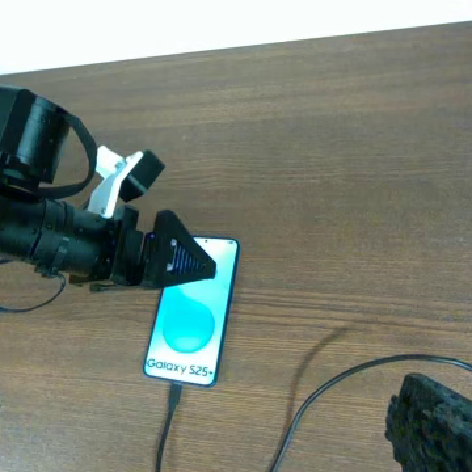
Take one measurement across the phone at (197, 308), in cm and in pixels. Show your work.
True size ≈ 7.3 cm
Endpoints: (160, 302), (227, 314)
Apparent size = √((227 − 160)² + (314 − 302)²) = 68 px
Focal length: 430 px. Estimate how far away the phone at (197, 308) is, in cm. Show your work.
Distance from the camera = focal length × true size / apparent size = 430 × 7.3 / 68 = 46.2 cm
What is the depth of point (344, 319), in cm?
41.4
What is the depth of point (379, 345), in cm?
39.5
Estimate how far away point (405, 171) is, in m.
0.478
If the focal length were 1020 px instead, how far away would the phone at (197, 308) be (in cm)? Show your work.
Distance from the camera = focal length × true size / apparent size = 1020 × 7.3 / 68 = 109.5 cm
